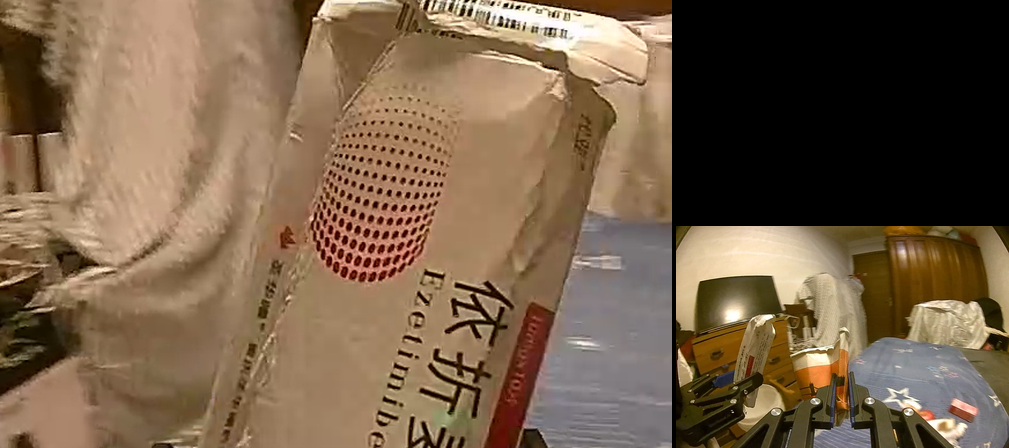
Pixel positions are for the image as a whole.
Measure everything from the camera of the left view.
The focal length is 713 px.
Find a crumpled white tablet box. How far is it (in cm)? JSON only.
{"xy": [400, 304], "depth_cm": 10.3}
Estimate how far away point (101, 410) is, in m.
1.137
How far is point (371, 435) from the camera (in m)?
0.101
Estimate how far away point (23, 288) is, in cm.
100.1
